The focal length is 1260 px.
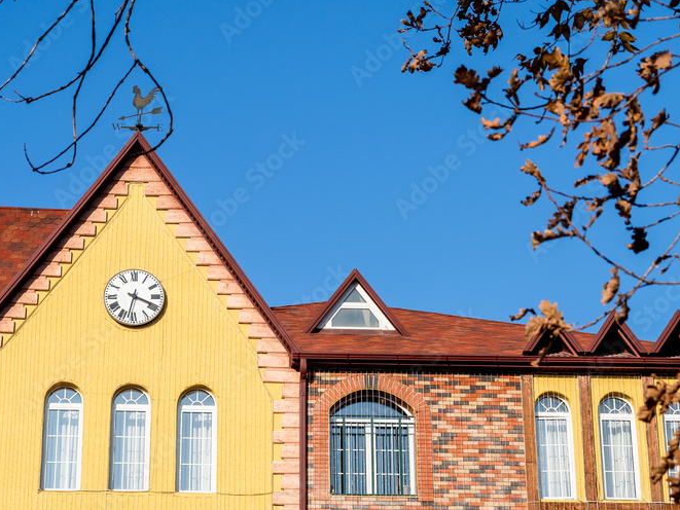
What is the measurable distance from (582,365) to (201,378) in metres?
6.49

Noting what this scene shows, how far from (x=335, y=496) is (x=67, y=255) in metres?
6.12

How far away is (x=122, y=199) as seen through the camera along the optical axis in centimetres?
2214

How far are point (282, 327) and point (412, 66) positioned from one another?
11.1 metres

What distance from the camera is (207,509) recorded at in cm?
2033

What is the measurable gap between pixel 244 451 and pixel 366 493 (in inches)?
83.4

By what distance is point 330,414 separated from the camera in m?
21.3

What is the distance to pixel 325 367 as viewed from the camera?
21428 millimetres

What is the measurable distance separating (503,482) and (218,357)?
5.18 meters

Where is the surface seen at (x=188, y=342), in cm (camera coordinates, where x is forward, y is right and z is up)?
(2128, -254, -148)

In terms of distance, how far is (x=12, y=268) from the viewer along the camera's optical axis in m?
22.8

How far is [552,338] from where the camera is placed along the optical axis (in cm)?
735

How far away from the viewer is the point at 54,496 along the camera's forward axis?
20.1 meters

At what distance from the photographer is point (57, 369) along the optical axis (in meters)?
20.8

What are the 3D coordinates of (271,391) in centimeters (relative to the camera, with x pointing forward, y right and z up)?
(2125, -116, -229)

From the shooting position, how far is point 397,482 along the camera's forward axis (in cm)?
2091

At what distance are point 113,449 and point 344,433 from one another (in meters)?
3.80

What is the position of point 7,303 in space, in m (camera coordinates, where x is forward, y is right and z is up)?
(21.20, -5.57, -0.82)
